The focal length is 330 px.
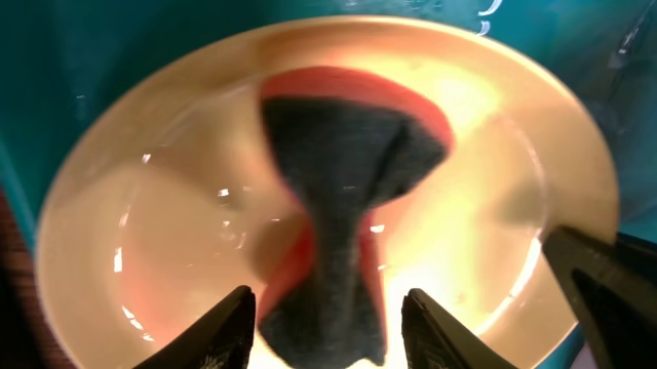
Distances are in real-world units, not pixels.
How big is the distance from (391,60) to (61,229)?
11.2 centimetres

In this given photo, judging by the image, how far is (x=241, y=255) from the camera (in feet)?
0.395

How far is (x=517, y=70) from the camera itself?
0.095m

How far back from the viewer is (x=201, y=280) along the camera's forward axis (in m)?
0.125

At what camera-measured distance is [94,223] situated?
0.107 meters

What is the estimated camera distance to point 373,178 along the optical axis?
7.8cm

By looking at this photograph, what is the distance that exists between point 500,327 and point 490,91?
0.112 m

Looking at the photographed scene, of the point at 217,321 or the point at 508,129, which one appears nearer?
the point at 217,321

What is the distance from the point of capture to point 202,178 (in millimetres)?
106

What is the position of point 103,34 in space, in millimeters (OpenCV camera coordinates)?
(-59, -39, 86)

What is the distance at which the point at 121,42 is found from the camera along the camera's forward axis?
0.087 metres

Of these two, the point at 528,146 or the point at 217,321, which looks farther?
the point at 528,146

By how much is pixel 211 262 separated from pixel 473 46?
111mm

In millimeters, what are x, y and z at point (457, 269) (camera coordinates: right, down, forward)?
(53, 34, 137)

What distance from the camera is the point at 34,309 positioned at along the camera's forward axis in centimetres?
12.9

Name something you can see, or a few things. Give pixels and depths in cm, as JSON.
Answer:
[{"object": "plate", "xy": [154, 236], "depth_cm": 11.4}, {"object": "sponge", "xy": [344, 163], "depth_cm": 7.7}]

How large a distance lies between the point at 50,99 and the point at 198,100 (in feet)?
0.131

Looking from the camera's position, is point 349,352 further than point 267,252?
No
